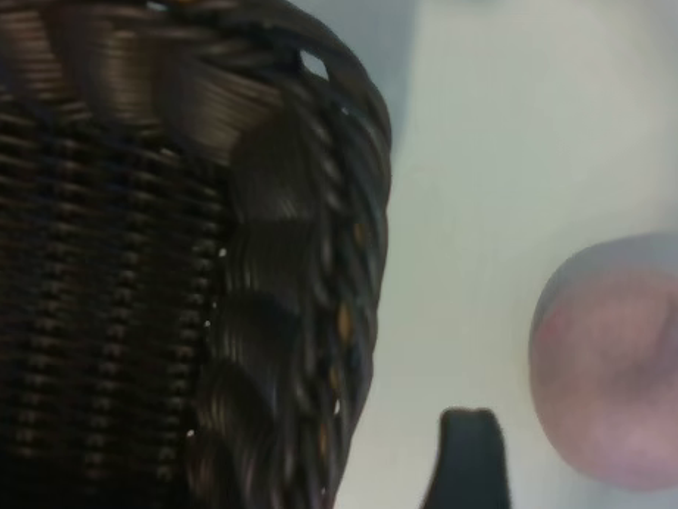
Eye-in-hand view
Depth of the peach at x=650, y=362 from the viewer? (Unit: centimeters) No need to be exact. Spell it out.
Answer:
Twenty-two centimetres.
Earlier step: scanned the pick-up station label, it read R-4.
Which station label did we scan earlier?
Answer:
Station R-4.
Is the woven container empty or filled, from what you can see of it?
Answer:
The part of it in view looks empty.
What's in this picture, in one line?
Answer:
A close-up of a dark woven basket on a pale surface, with a blurry pink peach-like fruit to its right and a dark gripper tip at the bottom.
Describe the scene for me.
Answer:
A dark brown woven basket fills the left side of the view, sitting on a pale surface. A blurry pinkish round fruit, probably a peach, is at the right edge. A dark fingertip-like shape, likely part of the gripper, pokes in from the bottom.
